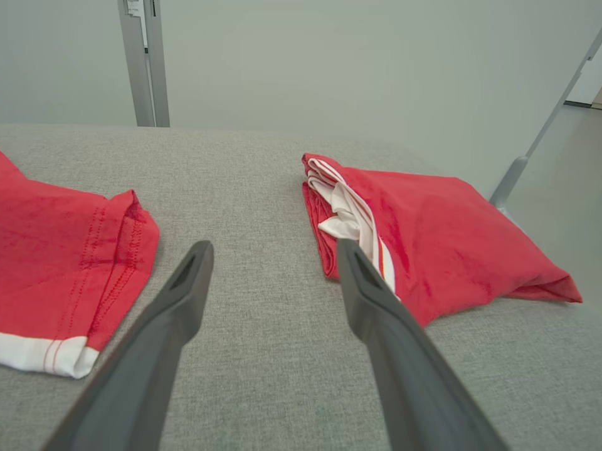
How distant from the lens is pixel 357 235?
0.23 m

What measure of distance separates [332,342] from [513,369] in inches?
4.58

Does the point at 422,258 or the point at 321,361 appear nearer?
the point at 321,361

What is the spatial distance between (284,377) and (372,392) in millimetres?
48

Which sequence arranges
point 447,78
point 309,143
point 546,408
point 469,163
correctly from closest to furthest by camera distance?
point 546,408
point 309,143
point 447,78
point 469,163

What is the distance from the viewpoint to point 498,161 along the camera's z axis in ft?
2.98

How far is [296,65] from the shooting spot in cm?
62.9

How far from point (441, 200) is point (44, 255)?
0.983ft

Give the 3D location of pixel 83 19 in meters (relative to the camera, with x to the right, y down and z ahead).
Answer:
(-0.385, -0.369, 0.487)

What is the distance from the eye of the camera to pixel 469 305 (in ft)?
0.74

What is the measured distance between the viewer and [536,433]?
0.18 meters

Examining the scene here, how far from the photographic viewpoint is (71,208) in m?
0.17

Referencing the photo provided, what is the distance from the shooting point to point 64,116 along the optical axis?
0.58 metres

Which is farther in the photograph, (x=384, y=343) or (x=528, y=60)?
(x=528, y=60)

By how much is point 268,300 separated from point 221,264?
0.04m

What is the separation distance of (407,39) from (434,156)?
31.4 cm

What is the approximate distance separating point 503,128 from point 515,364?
31.71 inches

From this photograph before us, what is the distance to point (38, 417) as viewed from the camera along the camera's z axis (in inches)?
4.90

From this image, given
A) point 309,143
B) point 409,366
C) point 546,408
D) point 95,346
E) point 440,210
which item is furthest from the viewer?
point 309,143

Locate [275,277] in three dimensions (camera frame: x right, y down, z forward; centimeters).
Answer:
(-1.8, 3.6, 21.5)

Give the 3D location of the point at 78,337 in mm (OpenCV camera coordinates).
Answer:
(-115, 59, 146)

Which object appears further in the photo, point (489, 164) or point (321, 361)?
point (489, 164)

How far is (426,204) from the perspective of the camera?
0.27 meters
